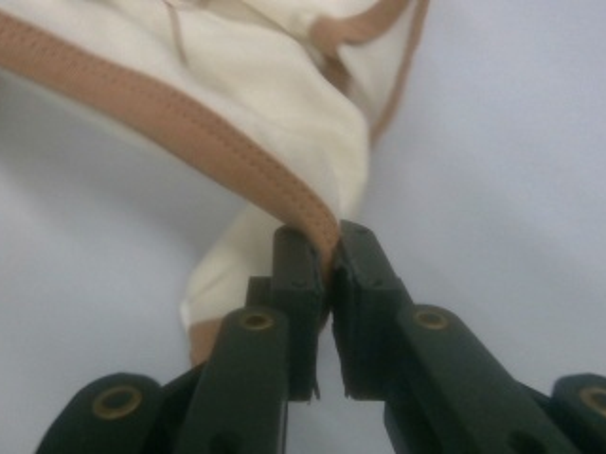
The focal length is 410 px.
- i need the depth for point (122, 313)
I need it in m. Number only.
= 0.127
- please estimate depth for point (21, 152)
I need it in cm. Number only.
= 13.8
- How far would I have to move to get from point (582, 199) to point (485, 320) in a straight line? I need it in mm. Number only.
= 64
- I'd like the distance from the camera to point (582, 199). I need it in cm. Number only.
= 16.0
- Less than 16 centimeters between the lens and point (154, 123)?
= yes
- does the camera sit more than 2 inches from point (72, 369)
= yes
